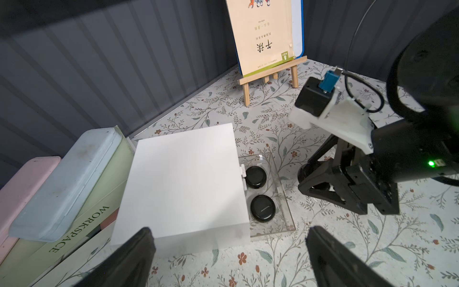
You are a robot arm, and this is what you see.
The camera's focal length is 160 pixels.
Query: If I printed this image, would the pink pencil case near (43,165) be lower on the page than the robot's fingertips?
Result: no
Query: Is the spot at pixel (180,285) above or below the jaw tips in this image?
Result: below
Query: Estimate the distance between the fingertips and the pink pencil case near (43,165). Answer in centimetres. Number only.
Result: 42.1
